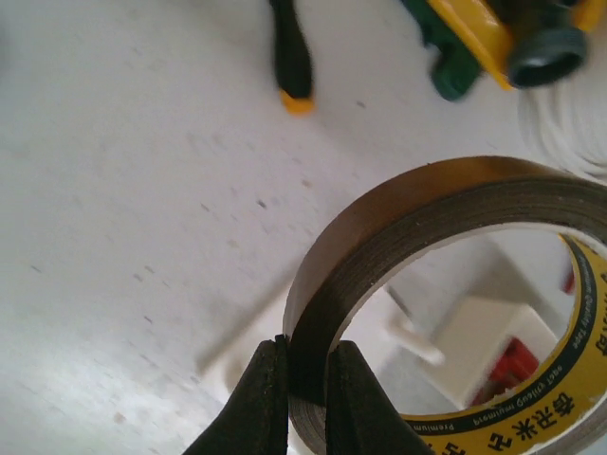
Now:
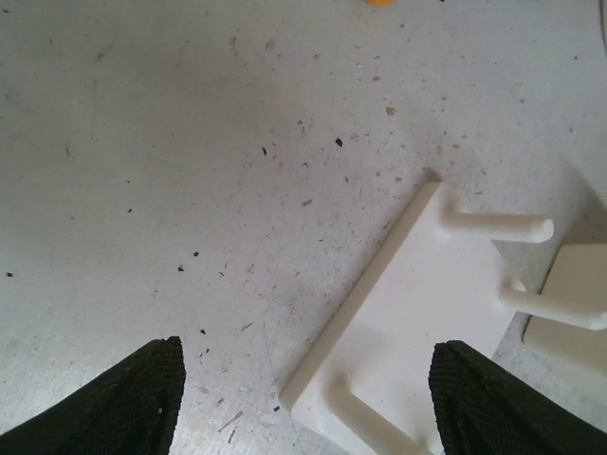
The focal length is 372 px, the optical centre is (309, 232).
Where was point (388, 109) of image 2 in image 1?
[305, 183]
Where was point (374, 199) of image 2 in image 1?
[286, 245]
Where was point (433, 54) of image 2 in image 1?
[349, 144]
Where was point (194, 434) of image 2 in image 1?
[134, 383]
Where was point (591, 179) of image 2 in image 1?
[503, 245]
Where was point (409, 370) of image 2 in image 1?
hidden
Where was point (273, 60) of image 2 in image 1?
[218, 149]
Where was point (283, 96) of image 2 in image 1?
[223, 172]
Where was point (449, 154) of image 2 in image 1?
hidden
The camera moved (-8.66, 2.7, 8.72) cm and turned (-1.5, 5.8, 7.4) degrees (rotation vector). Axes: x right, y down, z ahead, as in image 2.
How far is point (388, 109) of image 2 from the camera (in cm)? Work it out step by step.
In image 1: (305, 183)
Lens distortion: small
With the camera's turn undone = (305, 183) rotated by (1.5, -5.8, -7.4) degrees = (260, 176)
Parallax in x = 260 - 388 = -128 px
Pixels from centre = 260 - 309 = -49 px
Depth = (focal length * move right - pixels from centre * move ahead) / parallax = (372 * (-8.66) - (-49) * 8.72) / (-128) = (-3221.52 - (-427.28)) / (-128) = -2794.24 / (-128) = 21.8 cm
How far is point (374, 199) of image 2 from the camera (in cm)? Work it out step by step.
In image 1: (286, 245)
Lens distortion: small
With the camera's turn undone = (286, 245) rotated by (1.5, -5.8, -7.4) degrees = (249, 241)
Parallax in x = 249 - 374 = -125 px
Pixels from centre = 249 - 309 = -60 px
Depth = (focal length * move right - pixels from centre * move ahead) / parallax = (372 * (-8.66) - (-60) * 8.72) / (-125) = (-3221.52 - (-523.2)) / (-125) = -2698.32 / (-125) = 21.6 cm
